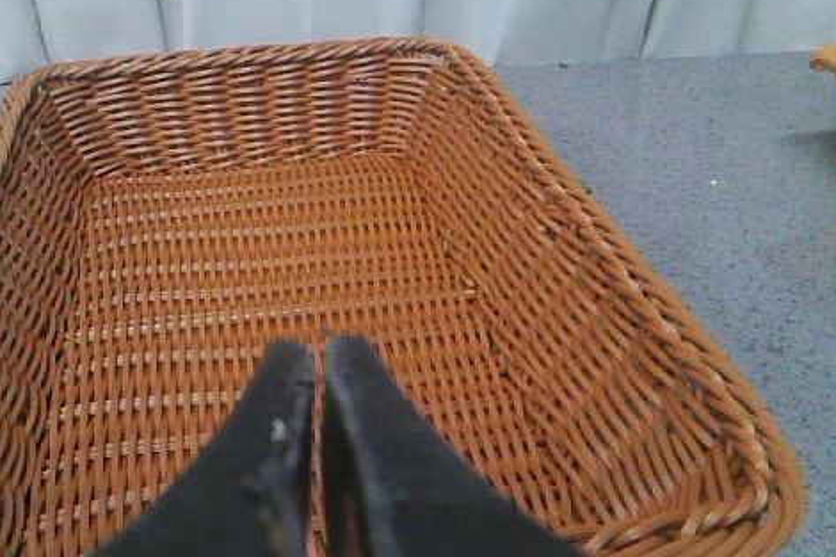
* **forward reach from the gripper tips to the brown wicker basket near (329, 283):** 0.246 meters
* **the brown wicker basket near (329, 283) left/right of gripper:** right
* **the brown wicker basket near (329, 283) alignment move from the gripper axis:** 0.011 meters to the right, 0.098 meters down
